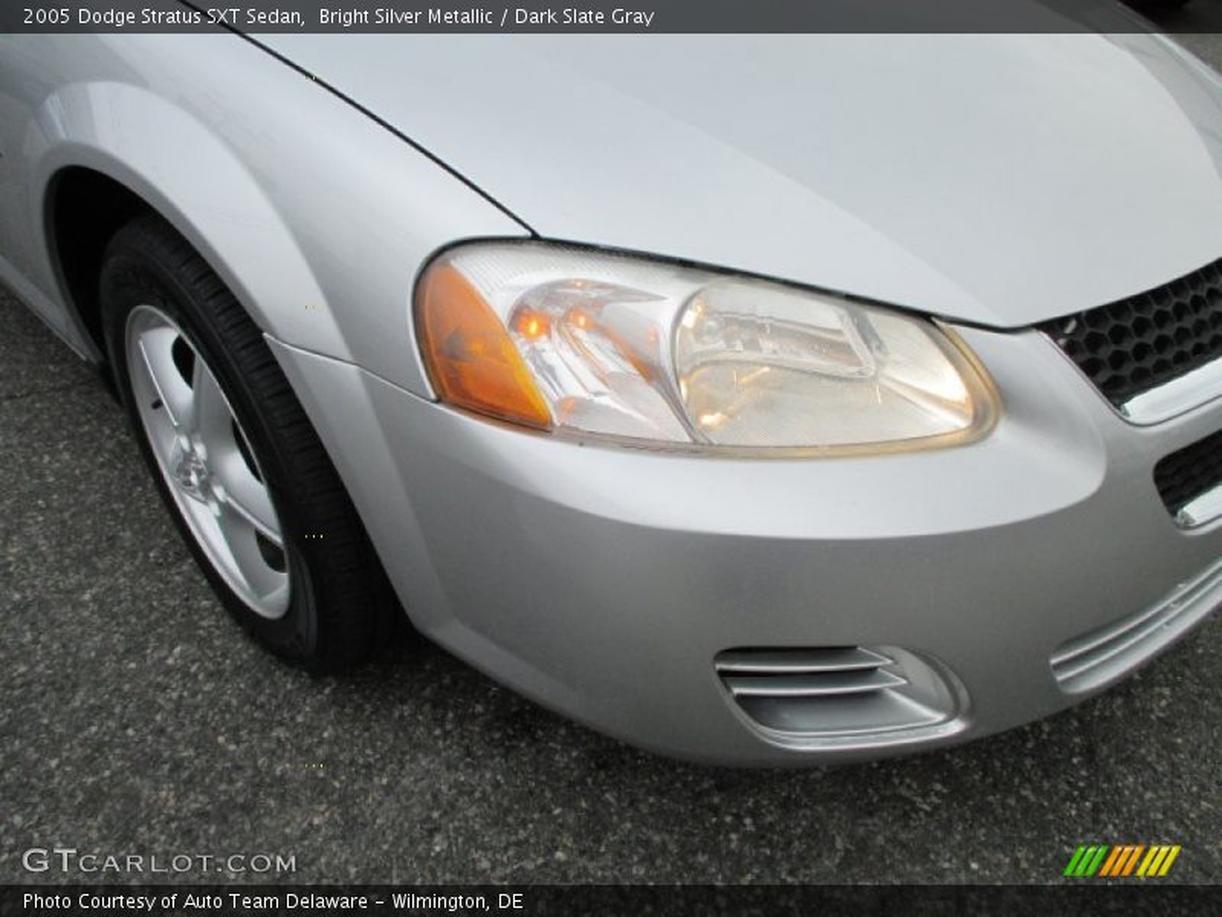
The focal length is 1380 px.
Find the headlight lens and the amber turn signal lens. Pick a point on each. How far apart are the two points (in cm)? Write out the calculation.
Headlight lens: at (686, 353), depth ≈ 128.0 cm
Amber turn signal lens: at (474, 352), depth ≈ 127.1 cm
Gap in the image plane ≈ 19.6 cm
Depth gap = 128.0 − 127.1 = 0.9 cm
Straight-line distance = √(gap in the image plane² + depth gap²) = √(19.6² + 0.9²) = 19.6 cm
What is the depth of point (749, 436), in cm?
126.2
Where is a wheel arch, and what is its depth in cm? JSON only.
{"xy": [179, 196], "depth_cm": 140.6}
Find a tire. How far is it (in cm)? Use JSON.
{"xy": [231, 466], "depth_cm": 167.5}
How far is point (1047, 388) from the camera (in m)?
1.300
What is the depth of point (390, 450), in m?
1.333
